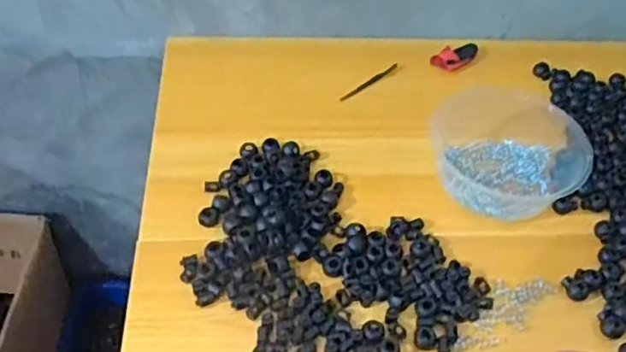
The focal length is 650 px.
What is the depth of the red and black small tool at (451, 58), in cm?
72.9
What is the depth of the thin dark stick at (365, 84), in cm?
69.9
